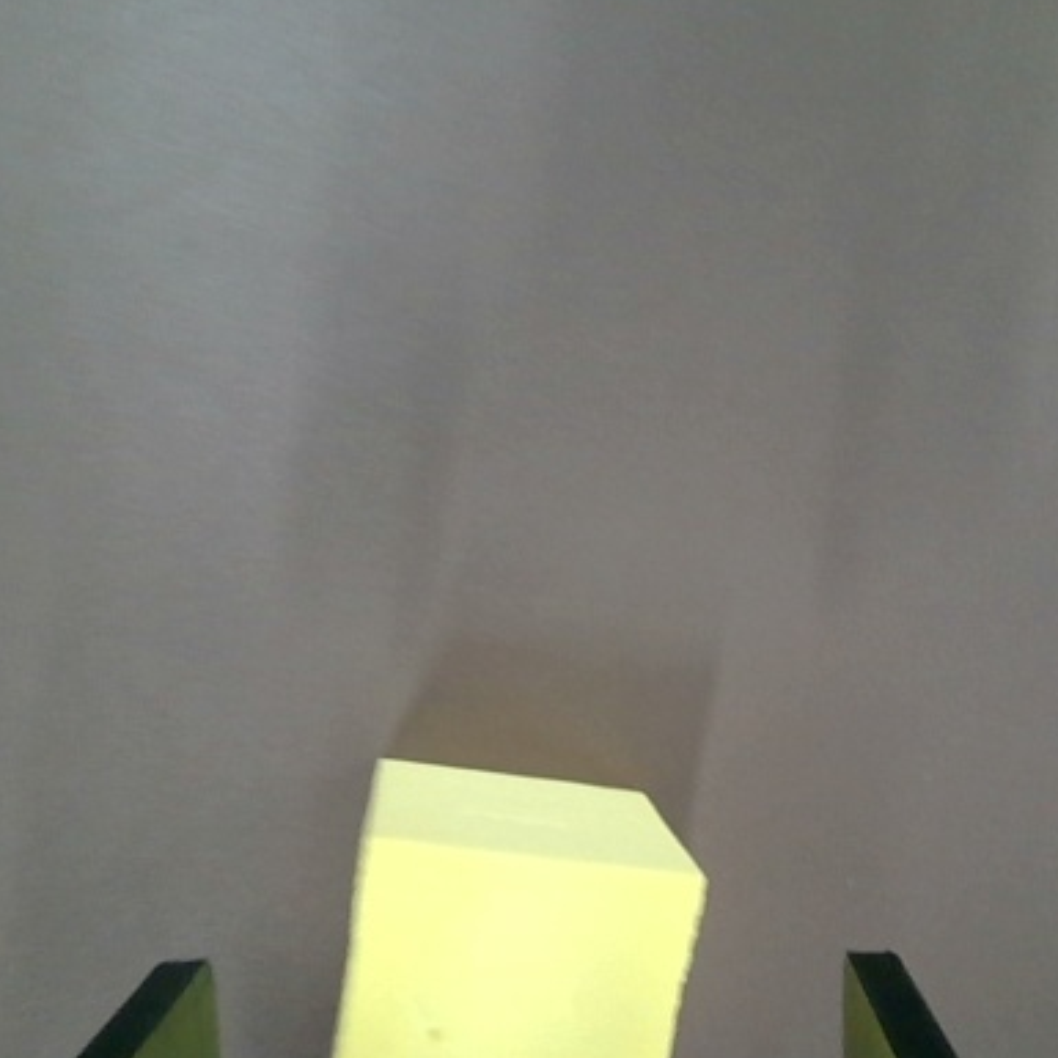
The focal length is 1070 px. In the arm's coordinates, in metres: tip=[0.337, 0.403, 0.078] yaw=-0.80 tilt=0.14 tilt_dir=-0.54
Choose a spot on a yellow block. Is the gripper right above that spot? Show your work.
Yellow block: pixel (529, 910)
Where the gripper would land: (518, 910)
Offset right in the image ≈ 0.001 m
Offset up in the image ≈ 0.000 m
Image right, in the arm's axes = (cos(yaw), sin(yaw)) = (cos(-0.80), sin(-0.80)) = (0.697, -0.717)
Image up, in the arm's axes = (-sin(yaw), cos(yaw)) = (0.717, 0.697)
Move = offset right × image right + offset up × image up = 0.001 × (0.697, -0.717) + 0.000 × (0.717, 0.697) = (0.001, -0.001) m
Goal = tip + move = (0.337, 0.403) + (0.001, -0.001) = (0.338, 0.402) m
Length of the move = √(0.001² + (-0.001)²) = 0.001 m
Lined up (within 0.02 m)? 0.001 < 0.02, so yes
